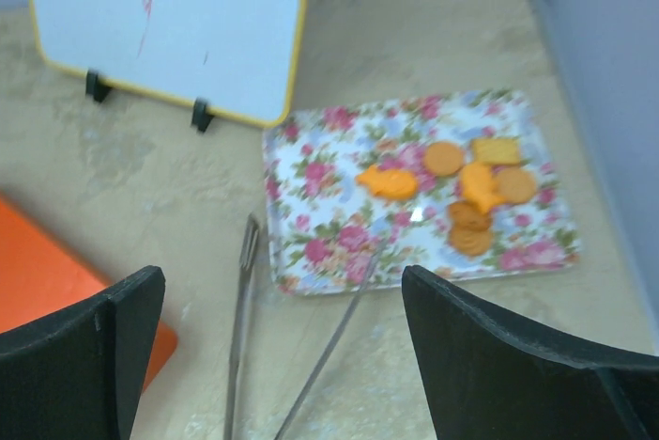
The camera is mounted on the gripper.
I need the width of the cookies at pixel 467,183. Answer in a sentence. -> I'd say 3.7 cm.
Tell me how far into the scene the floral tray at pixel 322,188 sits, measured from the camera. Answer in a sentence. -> It's 44.2 cm away.
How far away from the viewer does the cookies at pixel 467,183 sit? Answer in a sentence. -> I'd estimate 41.0 cm.
